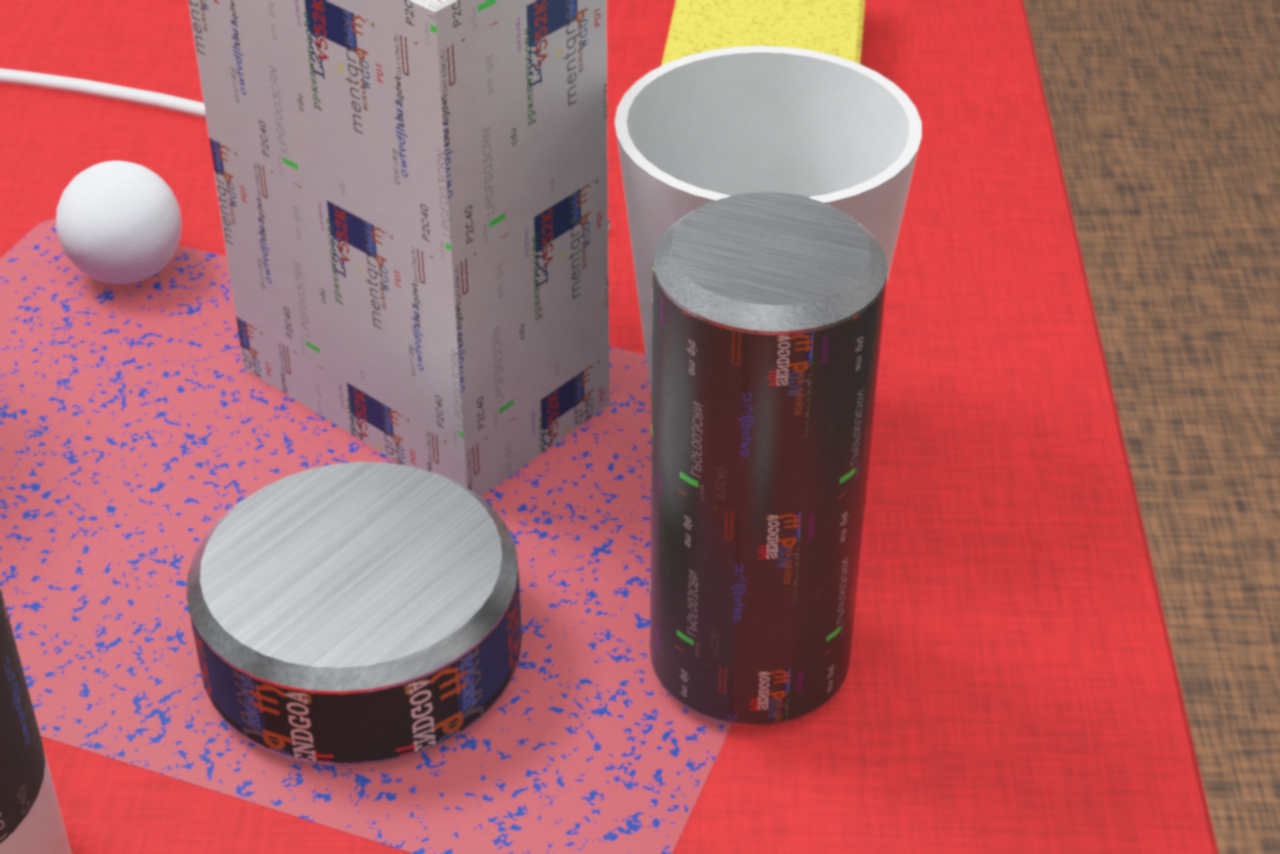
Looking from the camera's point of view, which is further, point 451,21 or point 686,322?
point 451,21

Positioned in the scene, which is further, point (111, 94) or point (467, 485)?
point (111, 94)

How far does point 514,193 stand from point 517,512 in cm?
9.8

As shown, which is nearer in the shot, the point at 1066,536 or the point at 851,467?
the point at 851,467

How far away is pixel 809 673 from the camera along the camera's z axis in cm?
52.1

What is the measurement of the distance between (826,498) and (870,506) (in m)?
0.118

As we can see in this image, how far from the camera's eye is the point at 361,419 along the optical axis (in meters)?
0.615

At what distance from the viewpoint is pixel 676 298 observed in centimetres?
45.7

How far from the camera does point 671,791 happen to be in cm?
51.7

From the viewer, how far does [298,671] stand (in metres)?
0.502

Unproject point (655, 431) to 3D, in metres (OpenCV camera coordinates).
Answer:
(0.004, 0.001, 0.492)

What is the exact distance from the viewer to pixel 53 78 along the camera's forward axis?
778mm

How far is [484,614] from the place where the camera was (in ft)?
1.698

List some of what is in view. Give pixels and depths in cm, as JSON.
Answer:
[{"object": "can", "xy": [356, 613], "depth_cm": 51.6}]

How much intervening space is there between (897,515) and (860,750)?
9.2 centimetres

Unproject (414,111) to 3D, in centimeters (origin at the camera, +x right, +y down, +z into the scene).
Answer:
(-5.7, -8.0, 52.3)

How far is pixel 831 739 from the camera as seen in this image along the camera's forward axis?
0.531 m

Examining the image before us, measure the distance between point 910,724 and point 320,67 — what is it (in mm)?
230
